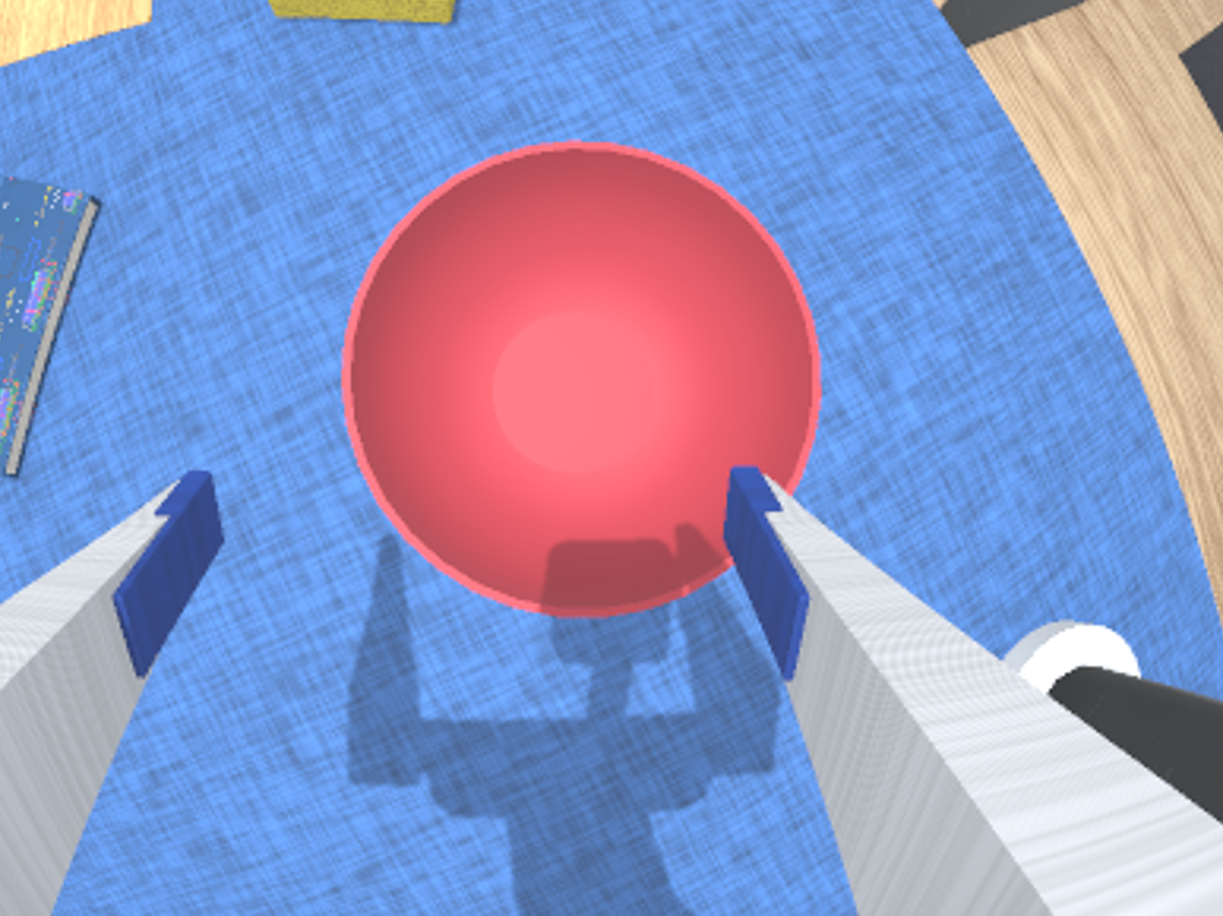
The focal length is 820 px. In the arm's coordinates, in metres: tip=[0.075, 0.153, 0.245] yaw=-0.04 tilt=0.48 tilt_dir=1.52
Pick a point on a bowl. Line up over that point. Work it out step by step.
Bowl: pixel (576, 377)
Going straight down, the gripper lands at: (490, 500)
Offset right in the picture ≈ 0.034 m
Offset up in the picture ≈ 0.047 m
Picture right, in the arm's axes = (cos(yaw), sin(yaw)) = (cos(-0.04), sin(-0.04)) = (0.999, -0.040)
Picture up, in the arm's axes = (-sin(yaw), cos(yaw)) = (0.040, 0.999)
Move = offset right × picture right + offset up × picture up = 0.034 × (0.999, -0.040) + 0.047 × (0.040, 0.999) = (0.036, 0.046) m
Target = tip + move = (0.075, 0.153) + (0.036, 0.046) = (0.111, 0.199) m
Length of the move = √(0.036² + 0.046²) = 0.058 m
Lined up before the move (within 0.02 m)? 0.058 ≥ 0.02, so no
